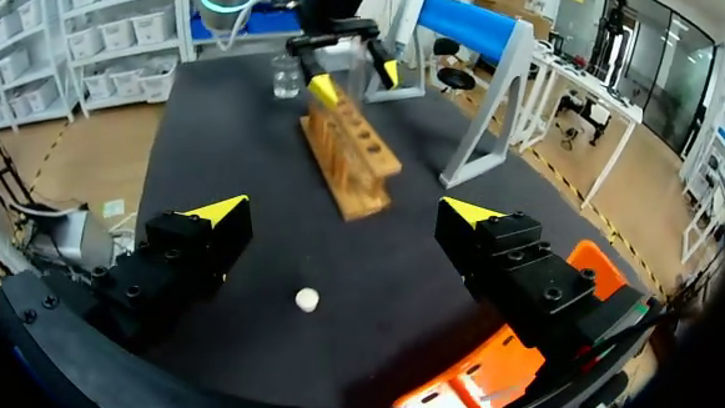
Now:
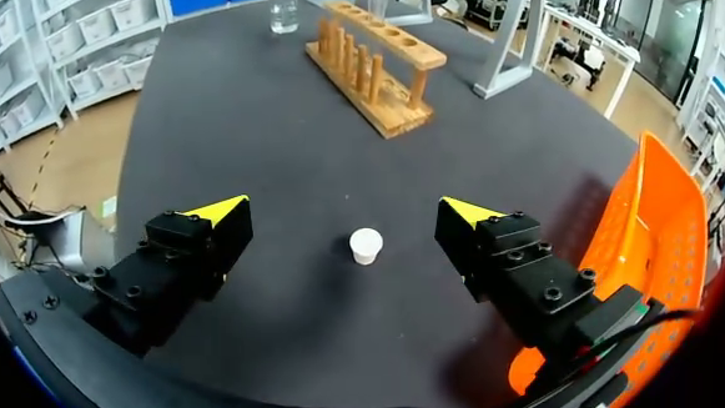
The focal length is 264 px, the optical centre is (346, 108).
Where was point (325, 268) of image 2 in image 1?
[279, 309]
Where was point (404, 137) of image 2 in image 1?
[362, 222]
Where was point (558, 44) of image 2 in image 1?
[565, 97]
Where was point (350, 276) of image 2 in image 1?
[294, 318]
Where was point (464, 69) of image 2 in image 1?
[437, 153]
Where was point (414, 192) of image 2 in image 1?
[356, 268]
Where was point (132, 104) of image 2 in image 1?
[143, 115]
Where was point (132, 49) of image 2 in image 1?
[150, 62]
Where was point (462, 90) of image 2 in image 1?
[427, 179]
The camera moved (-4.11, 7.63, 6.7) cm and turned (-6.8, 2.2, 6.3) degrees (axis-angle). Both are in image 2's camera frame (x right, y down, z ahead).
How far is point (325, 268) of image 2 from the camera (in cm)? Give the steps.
In image 1: (279, 309)
Lens distortion: too large to triangulate
Depth ≈ 16.4 cm
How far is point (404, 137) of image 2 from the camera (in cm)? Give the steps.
In image 1: (362, 222)
Lens distortion: too large to triangulate
Depth ≈ 27.6 cm
